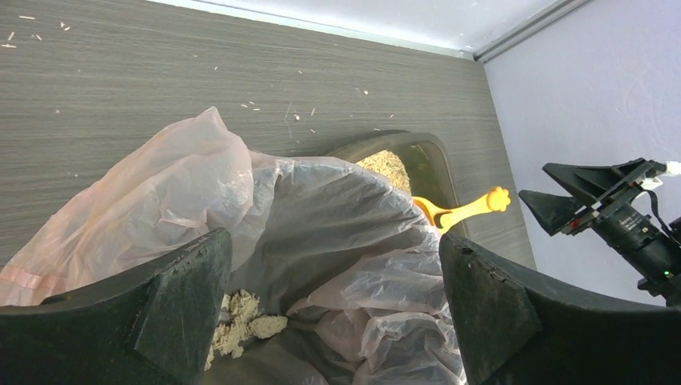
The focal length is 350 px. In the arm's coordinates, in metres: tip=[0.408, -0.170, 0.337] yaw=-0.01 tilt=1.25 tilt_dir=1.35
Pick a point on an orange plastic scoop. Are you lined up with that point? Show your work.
Orange plastic scoop: at (495, 200)
Where the gripper would land if lowered straight down: (195, 281)
Gap right in the image ~ 0.387 m
Gap up in the image ~ 0.125 m
Image right, in the arm's axes = (cos(yaw), sin(yaw)) = (cos(-0.01), sin(-0.01)) = (1.000, -0.010)
Image up, in the arm's axes = (-sin(yaw), cos(yaw)) = (0.010, 1.000)
Move = gap right * image right + gap up * image up = 0.387 * (1.000, -0.010) + 0.125 * (0.010, 1.000) = (0.388, 0.121) m
Target = tip + move = (0.408, -0.170) + (0.388, 0.121) = (0.796, -0.049) m
Length of the move = sqrt(0.388**2 + 0.121**2) = 0.406 m
Lined up (within 0.02 m)? 0.406 >= 0.02, so no
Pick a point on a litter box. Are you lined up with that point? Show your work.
Litter box: at (396, 140)
Where the gripper would land if lowered straight down: (195, 281)
Gap right in the image ~ 0.215 m
Gap up in the image ~ 0.189 m
Image right, in the arm's axes = (cos(yaw), sin(yaw)) = (cos(-0.01), sin(-0.01)) = (1.000, -0.010)
Image up, in the arm's axes = (-sin(yaw), cos(yaw)) = (0.010, 1.000)
Move = gap right * image right + gap up * image up = 0.215 * (1.000, -0.010) + 0.189 * (0.010, 1.000) = (0.217, 0.187) m
Target = tip + move = (0.408, -0.170) + (0.217, 0.187) = (0.625, 0.017) m
Length of the move = sqrt(0.217**2 + 0.187**2) = 0.286 m
Lined up (within 0.02 m)? 0.286 >= 0.02, so no
